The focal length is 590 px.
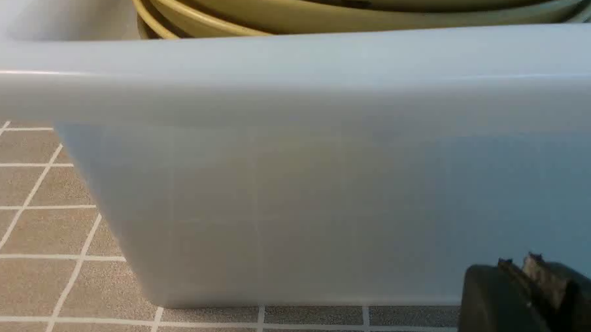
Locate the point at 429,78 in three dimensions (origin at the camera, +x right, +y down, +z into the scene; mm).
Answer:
(31, -21, 139)

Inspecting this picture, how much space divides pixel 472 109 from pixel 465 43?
0.02 meters

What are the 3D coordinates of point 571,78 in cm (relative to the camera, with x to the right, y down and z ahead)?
(6.4, -2.0, 13.7)

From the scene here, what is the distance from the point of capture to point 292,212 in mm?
204

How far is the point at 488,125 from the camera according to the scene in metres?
0.14

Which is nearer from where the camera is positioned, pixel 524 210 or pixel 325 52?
pixel 325 52

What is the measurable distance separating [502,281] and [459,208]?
0.312 feet

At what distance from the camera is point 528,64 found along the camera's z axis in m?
0.14

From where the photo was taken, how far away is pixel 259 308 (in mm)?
263

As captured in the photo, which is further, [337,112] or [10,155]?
[10,155]

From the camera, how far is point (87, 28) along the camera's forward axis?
0.20 m

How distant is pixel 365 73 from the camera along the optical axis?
0.14m

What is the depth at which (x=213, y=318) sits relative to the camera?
0.856 feet

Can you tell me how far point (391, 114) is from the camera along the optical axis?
14.1 cm

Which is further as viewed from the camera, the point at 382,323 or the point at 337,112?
the point at 382,323

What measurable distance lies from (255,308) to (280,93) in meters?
0.15

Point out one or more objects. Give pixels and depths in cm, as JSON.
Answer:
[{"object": "white box", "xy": [328, 178], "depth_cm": 18.9}]

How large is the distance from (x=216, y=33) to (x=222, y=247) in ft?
0.27
